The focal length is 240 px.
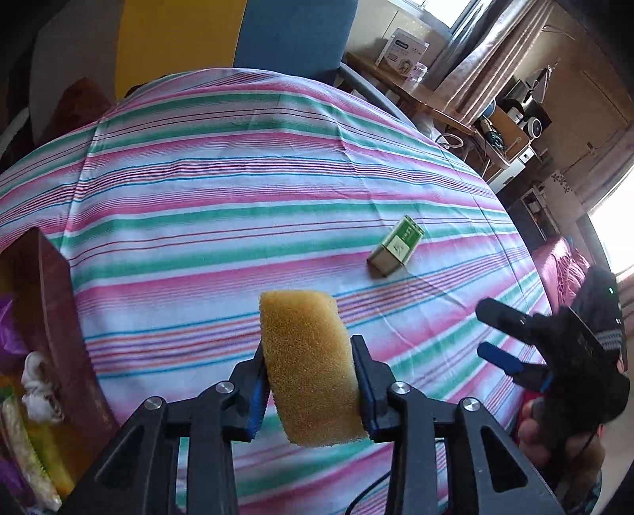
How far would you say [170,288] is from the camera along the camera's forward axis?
164 millimetres

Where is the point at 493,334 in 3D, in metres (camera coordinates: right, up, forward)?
(0.257, -0.081, 0.267)

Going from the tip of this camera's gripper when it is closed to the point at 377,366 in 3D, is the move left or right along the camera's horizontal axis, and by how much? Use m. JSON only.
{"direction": "right", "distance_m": 0.026}

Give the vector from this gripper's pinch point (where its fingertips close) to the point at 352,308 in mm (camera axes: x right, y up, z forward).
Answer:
(37, 6, 84)

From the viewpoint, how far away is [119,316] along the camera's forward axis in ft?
0.45

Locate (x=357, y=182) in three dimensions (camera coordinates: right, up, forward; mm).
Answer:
(60, 121, 295)

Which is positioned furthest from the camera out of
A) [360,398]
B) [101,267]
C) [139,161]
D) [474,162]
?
[474,162]

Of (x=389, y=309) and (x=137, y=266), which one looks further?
(x=389, y=309)

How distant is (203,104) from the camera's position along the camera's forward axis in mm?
230

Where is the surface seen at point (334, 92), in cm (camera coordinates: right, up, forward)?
(3.8, 30.4, 31.7)

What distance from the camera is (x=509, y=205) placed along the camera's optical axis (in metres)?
1.79

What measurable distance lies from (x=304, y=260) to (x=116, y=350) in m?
0.18

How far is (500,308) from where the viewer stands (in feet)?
0.42

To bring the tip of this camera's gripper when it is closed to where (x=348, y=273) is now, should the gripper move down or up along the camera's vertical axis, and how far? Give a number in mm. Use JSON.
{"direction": "up", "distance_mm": 38}

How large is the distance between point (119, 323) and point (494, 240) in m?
0.58

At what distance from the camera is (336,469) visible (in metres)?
0.14

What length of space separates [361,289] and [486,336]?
0.666 feet

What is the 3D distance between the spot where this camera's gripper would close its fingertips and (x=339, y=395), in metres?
0.05

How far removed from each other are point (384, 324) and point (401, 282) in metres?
0.06

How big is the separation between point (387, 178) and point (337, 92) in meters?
0.18

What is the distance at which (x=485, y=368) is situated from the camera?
235 millimetres

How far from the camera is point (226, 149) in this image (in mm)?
242

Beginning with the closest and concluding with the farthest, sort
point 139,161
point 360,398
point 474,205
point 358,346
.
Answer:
1. point 360,398
2. point 358,346
3. point 139,161
4. point 474,205

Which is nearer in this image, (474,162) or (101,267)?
(101,267)

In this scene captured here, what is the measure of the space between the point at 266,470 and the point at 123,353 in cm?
13.0

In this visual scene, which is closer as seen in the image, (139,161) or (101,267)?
(101,267)

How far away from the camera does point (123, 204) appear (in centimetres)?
17.4
